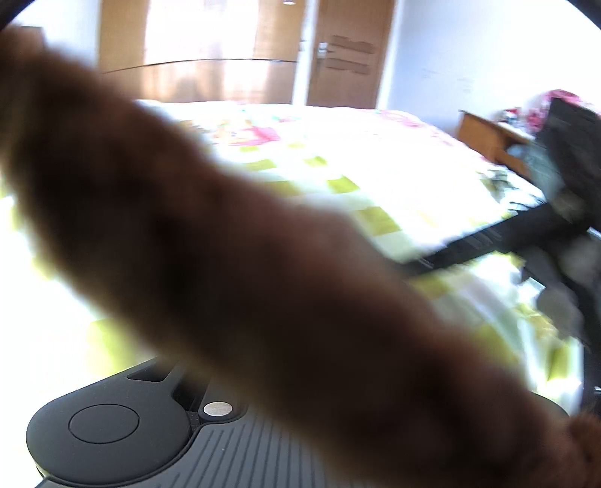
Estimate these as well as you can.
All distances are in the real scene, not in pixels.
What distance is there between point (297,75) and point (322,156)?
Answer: It's about 202.5 cm.
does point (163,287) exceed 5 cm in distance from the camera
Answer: yep
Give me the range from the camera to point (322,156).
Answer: Roughly 55.8 cm.
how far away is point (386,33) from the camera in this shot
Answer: Estimated at 237.5 cm.
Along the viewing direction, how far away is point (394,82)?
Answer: Its depth is about 268.8 cm.
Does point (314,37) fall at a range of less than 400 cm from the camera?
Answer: yep
